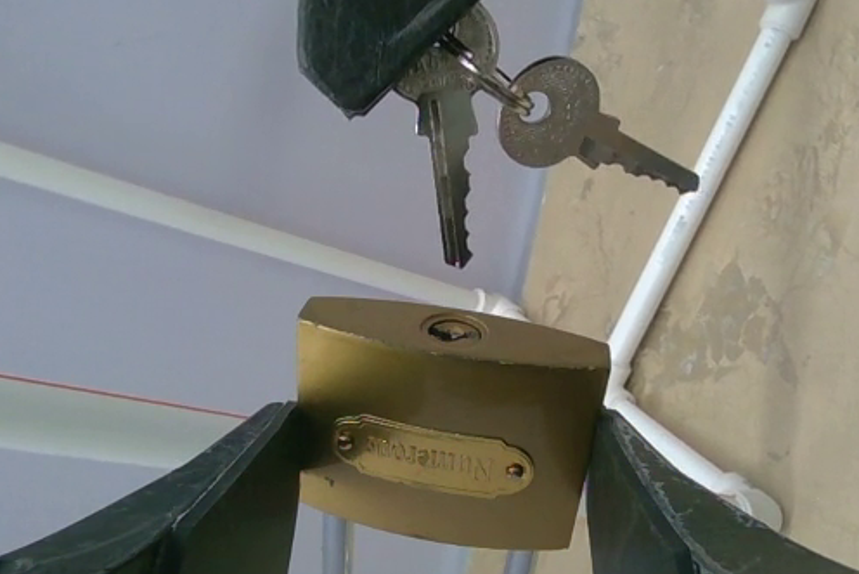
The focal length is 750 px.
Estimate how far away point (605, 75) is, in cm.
79.0
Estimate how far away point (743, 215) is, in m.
0.60
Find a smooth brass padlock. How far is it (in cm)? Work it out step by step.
Pixel: (449, 397)
Edge pixels: (423, 537), (459, 313)
Size in pixels = sqrt((459 - 423)^2 + (537 - 313)^2) = 227 px
Real size: about 4.2 cm
Depth = focal length * real size / size in pixels = 750 * 4.2 / 227 = 13.9 cm
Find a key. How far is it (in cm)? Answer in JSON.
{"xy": [577, 130], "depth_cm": 13.1}
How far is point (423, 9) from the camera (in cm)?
10.8
